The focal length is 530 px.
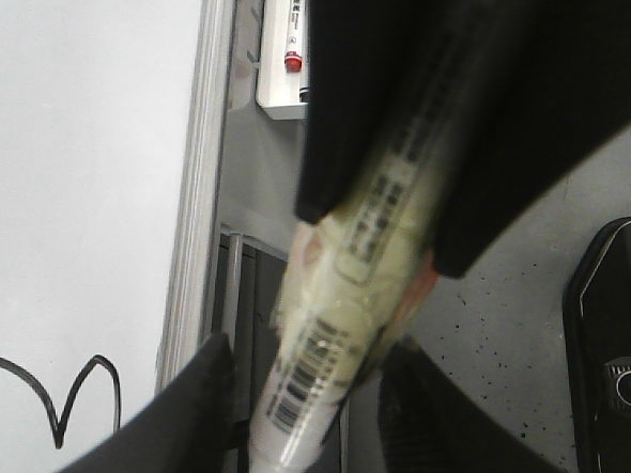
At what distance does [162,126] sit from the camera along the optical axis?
10.49 inches

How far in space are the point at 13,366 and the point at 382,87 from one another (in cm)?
21.2

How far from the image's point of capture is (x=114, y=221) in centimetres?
24.6

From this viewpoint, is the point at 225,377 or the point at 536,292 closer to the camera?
the point at 225,377

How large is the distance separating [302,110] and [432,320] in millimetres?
694

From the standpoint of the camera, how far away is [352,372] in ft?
0.29

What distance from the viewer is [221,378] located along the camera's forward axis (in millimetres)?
96

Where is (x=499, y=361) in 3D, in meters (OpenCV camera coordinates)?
(0.333, 0.226, 0.970)

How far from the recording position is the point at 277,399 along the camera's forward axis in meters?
0.09

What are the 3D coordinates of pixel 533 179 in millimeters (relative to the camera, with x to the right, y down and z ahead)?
(25, -7, 62)

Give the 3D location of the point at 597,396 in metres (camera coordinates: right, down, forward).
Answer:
(0.419, 0.238, 0.804)

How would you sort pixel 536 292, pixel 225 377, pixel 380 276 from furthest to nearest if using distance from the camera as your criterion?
pixel 536 292
pixel 225 377
pixel 380 276

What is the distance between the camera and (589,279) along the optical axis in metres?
0.86

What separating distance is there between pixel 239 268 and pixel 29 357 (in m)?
0.19

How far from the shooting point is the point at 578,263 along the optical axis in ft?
3.17

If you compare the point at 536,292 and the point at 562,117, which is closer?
the point at 562,117

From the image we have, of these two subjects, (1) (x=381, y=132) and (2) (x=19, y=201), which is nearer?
(1) (x=381, y=132)

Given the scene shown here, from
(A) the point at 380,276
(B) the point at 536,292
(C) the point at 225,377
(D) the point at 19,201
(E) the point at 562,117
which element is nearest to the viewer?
(E) the point at 562,117

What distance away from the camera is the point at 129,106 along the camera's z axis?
0.844 ft

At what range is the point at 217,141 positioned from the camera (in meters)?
0.28

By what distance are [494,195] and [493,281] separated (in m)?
1.00

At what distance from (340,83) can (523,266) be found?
40.01 inches

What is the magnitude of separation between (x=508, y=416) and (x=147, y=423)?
3.232 feet
